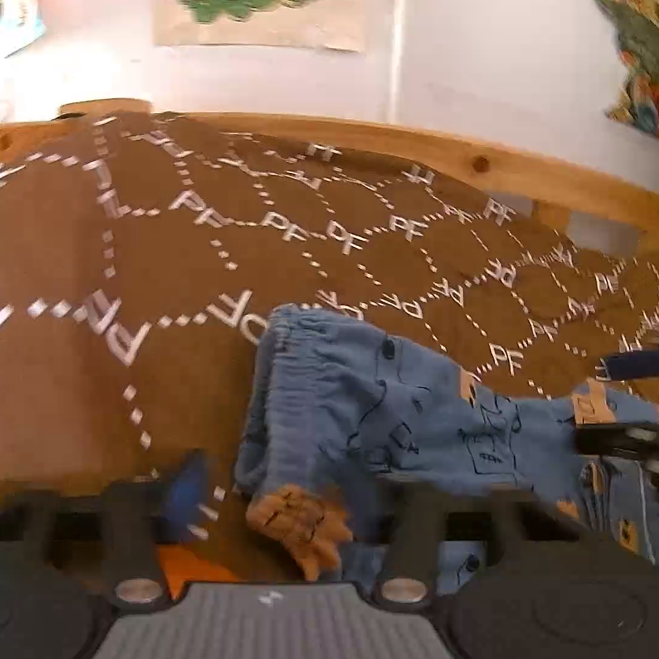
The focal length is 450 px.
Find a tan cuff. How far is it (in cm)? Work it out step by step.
Location: (297, 526)
Opposite edges: (282, 548), (328, 498)
Span in the image = √((328 − 282)² + (548 − 498)²) = 68 px
Physical span ≈ 2.4 cm
Distance from the camera = focal length × physical span / span in the image = 450 × 2.4 / 68 = 15.9 cm
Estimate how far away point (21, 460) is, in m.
0.117
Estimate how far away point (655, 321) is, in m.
0.353
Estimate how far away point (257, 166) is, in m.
0.356
